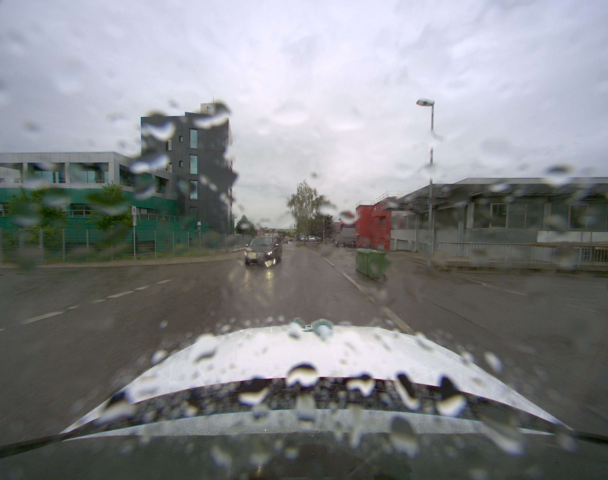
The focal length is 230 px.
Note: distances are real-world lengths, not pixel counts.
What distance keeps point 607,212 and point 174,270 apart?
29.4m

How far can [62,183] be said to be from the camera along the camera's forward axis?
1058 inches

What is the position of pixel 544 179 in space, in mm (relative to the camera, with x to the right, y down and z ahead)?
(17509, -4329, 16840)

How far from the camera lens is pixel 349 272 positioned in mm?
10589

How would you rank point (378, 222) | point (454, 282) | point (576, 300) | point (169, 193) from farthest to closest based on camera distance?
1. point (378, 222)
2. point (169, 193)
3. point (454, 282)
4. point (576, 300)

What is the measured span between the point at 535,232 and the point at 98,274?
2766 cm

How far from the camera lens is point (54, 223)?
1771cm

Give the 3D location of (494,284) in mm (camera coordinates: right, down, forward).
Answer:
(6175, 1511, 7525)

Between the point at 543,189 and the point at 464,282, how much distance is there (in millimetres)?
11903

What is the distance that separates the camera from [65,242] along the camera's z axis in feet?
56.1

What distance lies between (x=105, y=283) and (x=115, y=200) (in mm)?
11889

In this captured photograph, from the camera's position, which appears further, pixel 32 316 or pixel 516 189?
pixel 516 189

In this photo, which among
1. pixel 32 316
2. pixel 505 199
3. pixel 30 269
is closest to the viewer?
pixel 32 316

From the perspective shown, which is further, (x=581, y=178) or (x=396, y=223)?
(x=396, y=223)

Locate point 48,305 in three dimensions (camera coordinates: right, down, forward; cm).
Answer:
(-642, 164, 561)

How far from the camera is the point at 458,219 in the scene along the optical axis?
19001 mm

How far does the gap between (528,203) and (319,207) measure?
35.6 m

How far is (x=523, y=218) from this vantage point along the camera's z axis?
17.2 m

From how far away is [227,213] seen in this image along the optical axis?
1477 inches

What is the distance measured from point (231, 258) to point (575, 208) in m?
30.5

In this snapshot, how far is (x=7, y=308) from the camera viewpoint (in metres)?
5.46

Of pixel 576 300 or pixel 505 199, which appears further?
pixel 505 199

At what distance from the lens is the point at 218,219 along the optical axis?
122 ft
